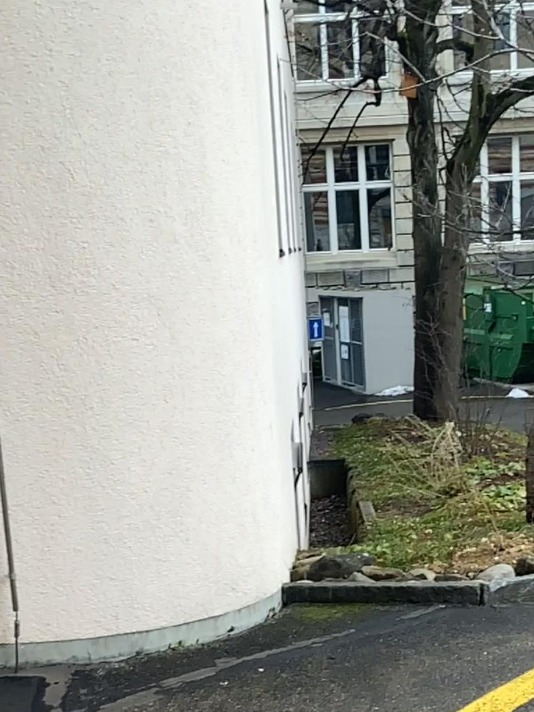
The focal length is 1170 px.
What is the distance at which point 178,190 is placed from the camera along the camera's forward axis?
4727 mm

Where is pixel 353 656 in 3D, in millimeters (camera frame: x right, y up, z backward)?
(335, -1168, -4448)

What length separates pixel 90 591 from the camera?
4525 millimetres

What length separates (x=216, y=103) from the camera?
4884 mm

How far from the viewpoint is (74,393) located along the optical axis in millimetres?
4448

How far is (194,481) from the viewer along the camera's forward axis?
4804 mm

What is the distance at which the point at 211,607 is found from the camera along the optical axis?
15.9 ft

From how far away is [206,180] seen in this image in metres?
4.85

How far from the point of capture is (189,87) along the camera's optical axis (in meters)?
4.74

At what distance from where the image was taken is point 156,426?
15.3 ft
